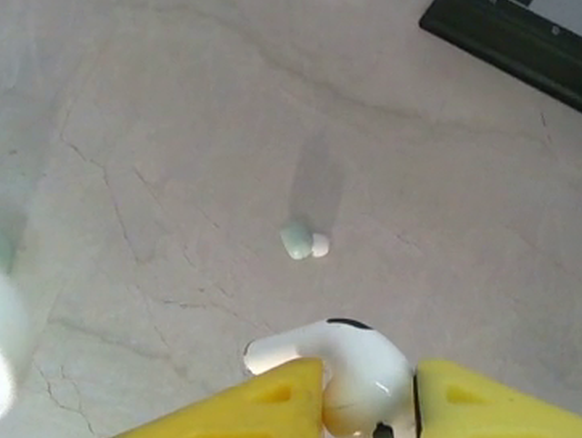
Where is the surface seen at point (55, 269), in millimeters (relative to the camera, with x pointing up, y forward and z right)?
(-26, 352, -123)

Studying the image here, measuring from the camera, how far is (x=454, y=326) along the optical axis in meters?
0.328

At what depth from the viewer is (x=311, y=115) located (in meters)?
0.374

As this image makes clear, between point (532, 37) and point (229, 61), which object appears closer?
point (532, 37)

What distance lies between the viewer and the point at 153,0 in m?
0.408

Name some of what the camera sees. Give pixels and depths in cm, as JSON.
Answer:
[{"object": "mint earbud", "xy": [304, 239], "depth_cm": 33.7}, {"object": "held earbud", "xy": [336, 356], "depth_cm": 9.3}]

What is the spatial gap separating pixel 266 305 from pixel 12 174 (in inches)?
6.44

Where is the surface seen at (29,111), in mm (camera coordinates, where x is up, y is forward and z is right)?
(64, 385, -153)

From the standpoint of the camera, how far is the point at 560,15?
340 millimetres

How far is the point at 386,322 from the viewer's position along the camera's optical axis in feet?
1.085

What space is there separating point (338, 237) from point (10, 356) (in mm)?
264

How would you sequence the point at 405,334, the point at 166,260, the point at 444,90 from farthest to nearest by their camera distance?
the point at 444,90 > the point at 166,260 > the point at 405,334

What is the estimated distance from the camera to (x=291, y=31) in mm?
394

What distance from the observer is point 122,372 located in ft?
1.089

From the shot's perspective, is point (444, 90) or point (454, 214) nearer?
point (454, 214)

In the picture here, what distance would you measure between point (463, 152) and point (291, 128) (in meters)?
0.102

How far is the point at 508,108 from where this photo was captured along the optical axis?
367 mm

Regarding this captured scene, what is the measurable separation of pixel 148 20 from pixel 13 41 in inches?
3.28
